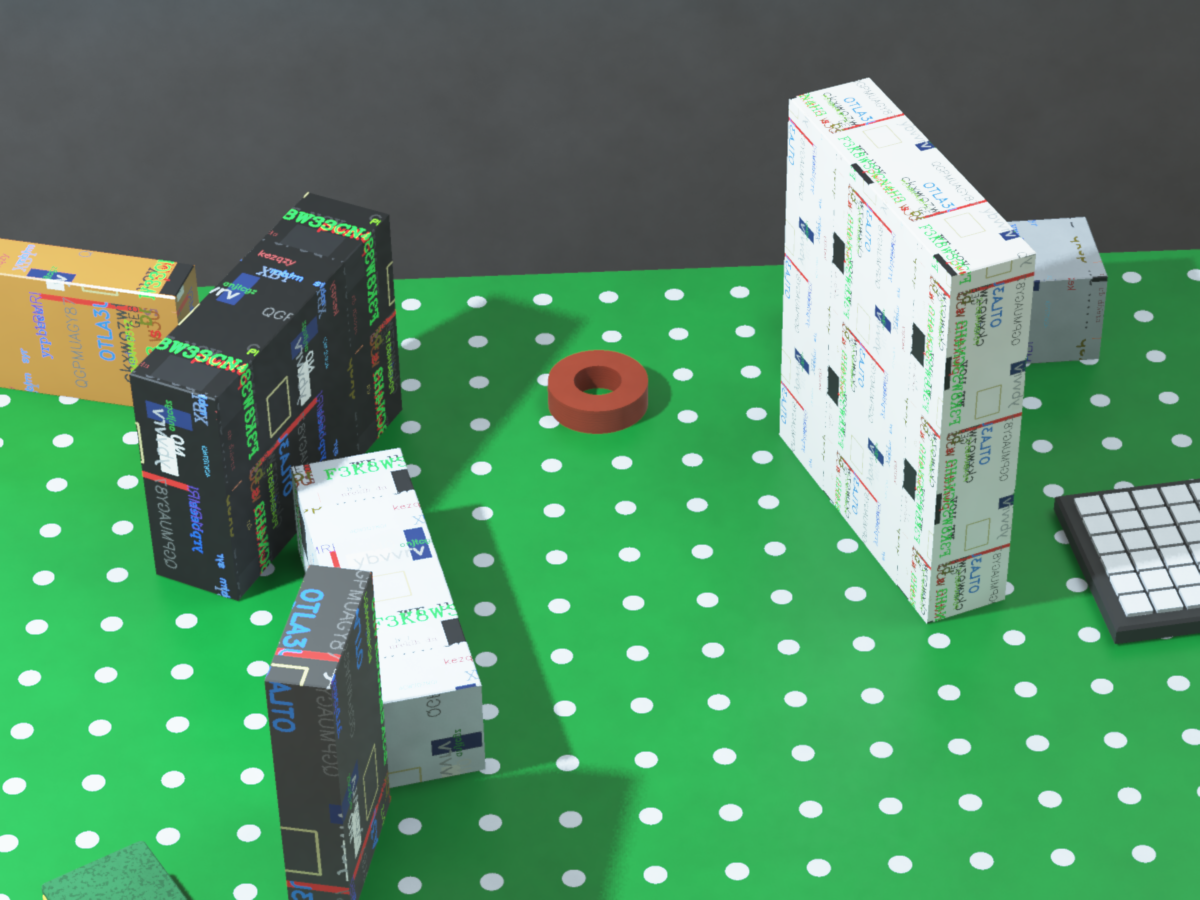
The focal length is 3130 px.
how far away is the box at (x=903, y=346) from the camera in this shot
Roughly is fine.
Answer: About 1.8 metres
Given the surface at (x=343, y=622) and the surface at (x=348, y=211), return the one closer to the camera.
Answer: The surface at (x=343, y=622)
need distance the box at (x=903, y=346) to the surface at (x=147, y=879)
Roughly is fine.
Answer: About 0.5 metres
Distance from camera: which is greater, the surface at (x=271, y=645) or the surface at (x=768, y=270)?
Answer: The surface at (x=768, y=270)
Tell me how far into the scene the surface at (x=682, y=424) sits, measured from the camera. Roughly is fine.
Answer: About 2.1 metres
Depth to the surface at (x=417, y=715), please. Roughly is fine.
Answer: About 1.8 metres
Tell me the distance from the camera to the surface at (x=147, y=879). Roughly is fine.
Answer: About 1.7 metres
